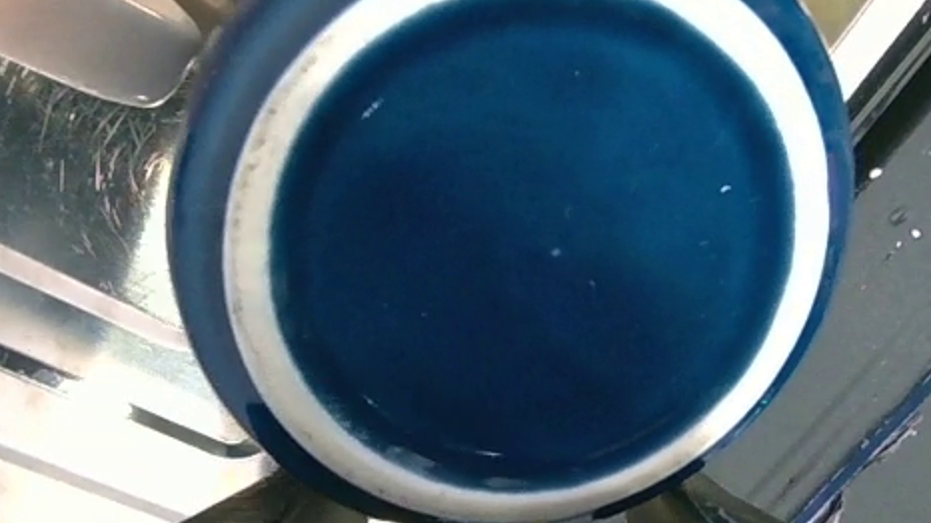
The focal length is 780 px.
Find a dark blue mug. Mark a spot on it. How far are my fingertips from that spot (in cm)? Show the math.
Where the fingertips would meet: pixel (500, 443), depth ≈ 14.9 cm
Dark blue mug: pixel (514, 180), depth ≈ 8.4 cm
Ahead = object depth − fingertip depth = 8.4 − 14.9 = -6.5 cm
Right of the fingertips ≈ 0.2 cm
Down from the fingertips ≈ -3.7 cm
Total distance = √(ahead² + right² + down²) = √((-6.5)² + 0.2² + (-3.7)²) = 7.5 cm
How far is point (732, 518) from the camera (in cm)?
9.8
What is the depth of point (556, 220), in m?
0.087
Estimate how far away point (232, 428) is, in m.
0.183
